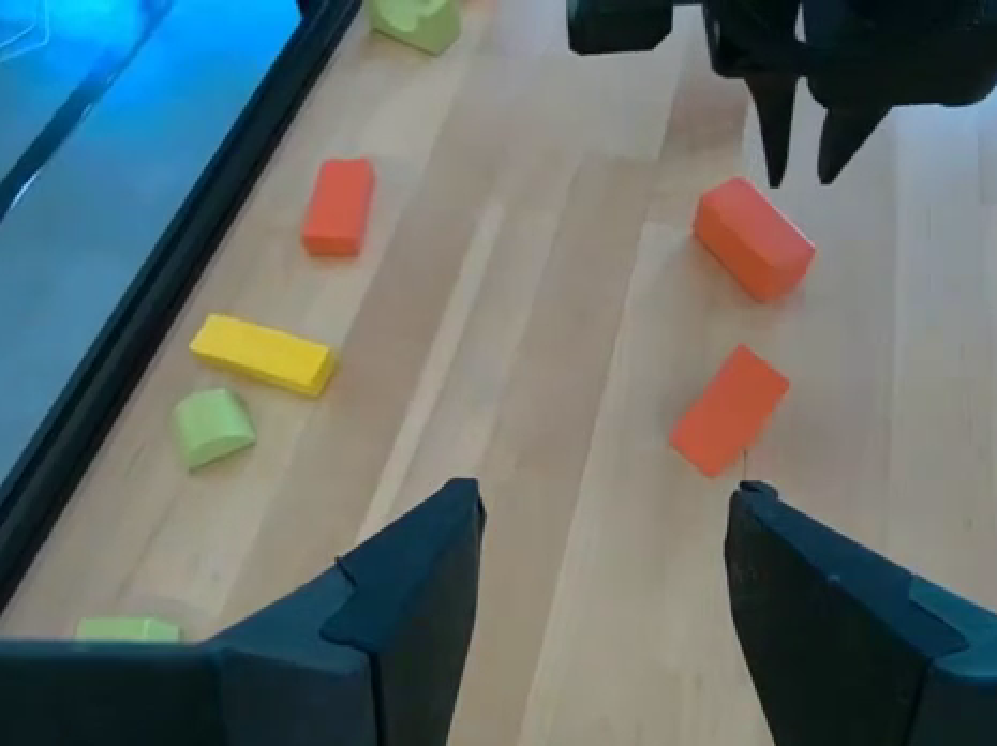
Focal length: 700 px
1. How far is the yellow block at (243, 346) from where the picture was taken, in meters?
about 0.359 m
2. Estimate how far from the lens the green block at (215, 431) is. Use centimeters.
about 33.5 cm
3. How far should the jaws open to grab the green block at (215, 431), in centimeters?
about 3.5 cm
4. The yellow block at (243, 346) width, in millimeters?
about 27 mm
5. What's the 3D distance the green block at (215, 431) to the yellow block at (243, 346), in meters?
about 0.050 m
